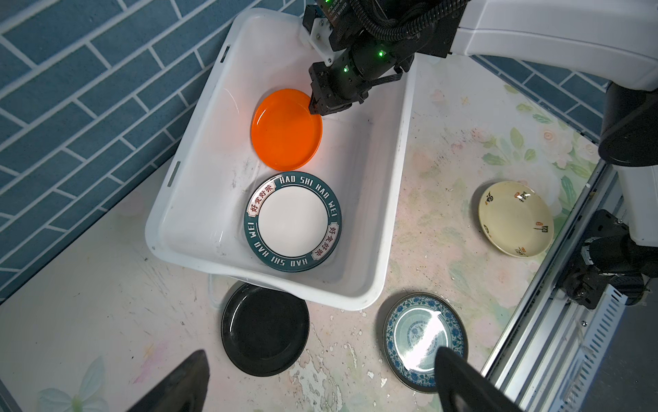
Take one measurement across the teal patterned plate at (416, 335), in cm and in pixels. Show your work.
Real size ~ 14.9 cm
Opposite edges: (393, 372), (451, 307)
Size in pixels = sqrt((451 - 393)**2 + (372 - 307)**2) = 87 px
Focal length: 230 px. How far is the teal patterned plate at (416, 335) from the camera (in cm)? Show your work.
Depth = focal length * real size / size in pixels = 230 * 14.9 / 87 = 39.4 cm
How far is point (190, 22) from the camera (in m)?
0.366
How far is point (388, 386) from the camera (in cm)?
39.4
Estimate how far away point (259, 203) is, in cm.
43.6
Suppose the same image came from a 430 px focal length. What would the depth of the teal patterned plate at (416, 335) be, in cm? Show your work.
Depth = focal length * real size / size in pixels = 430 * 14.9 / 87 = 73.6 cm
